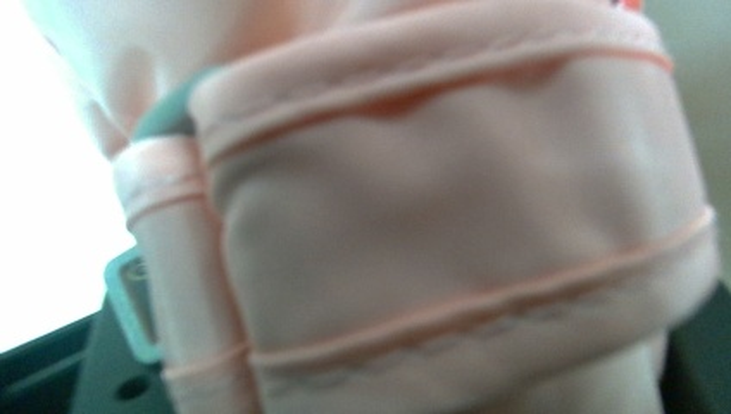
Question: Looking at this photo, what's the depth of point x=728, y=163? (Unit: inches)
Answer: About 5.2 inches.

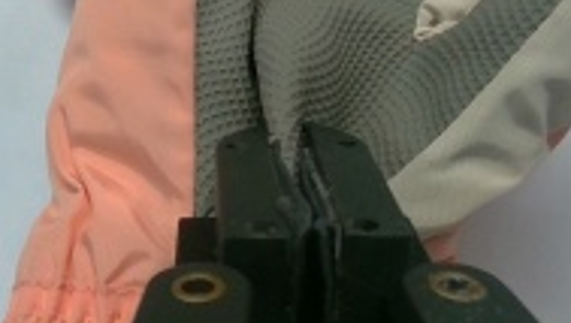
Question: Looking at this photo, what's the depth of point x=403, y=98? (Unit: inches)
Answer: About 4.4 inches.

